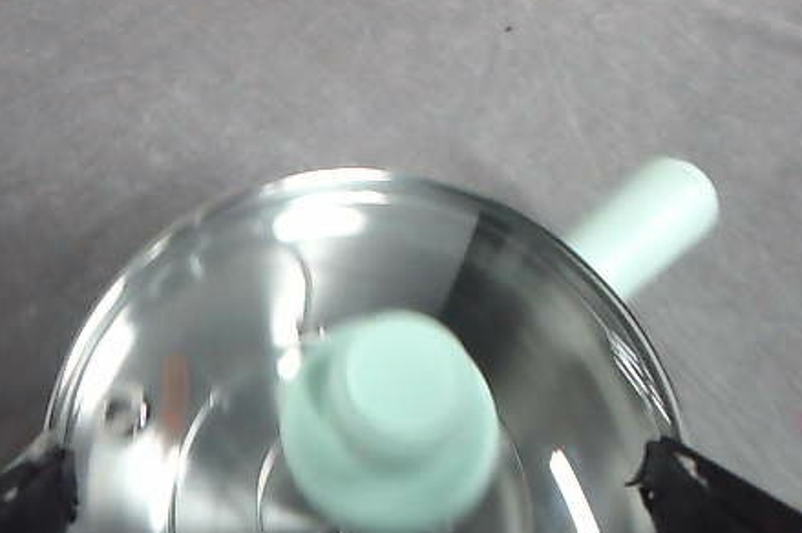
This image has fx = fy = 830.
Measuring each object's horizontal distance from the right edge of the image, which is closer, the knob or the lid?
the knob
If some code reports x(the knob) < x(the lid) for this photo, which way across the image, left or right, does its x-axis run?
left
